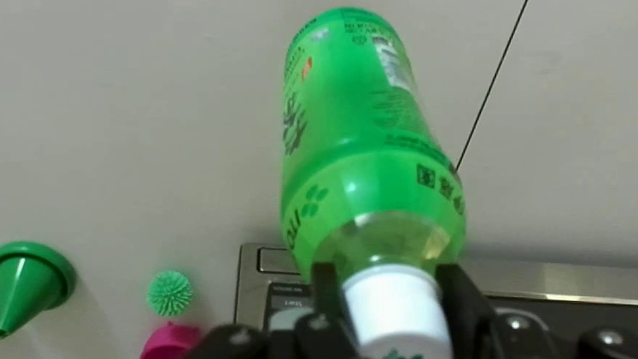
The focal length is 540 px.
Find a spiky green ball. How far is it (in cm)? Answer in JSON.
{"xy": [168, 289], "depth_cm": 43.7}
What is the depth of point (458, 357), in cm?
14.7
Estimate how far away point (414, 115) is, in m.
0.20
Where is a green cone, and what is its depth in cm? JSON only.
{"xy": [32, 276], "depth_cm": 42.2}
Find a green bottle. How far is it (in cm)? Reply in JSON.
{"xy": [373, 203], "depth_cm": 16.9}
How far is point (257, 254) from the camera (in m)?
0.39
